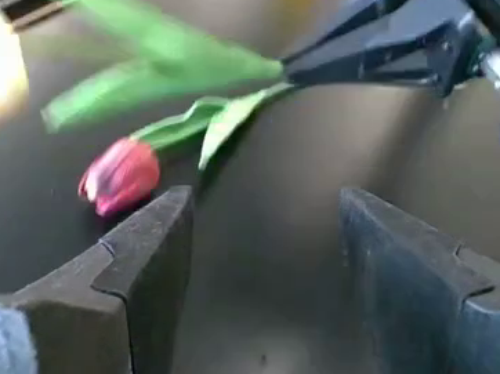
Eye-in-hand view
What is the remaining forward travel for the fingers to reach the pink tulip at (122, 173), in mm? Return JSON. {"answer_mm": 128}
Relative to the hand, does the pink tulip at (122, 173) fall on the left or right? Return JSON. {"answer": "left"}
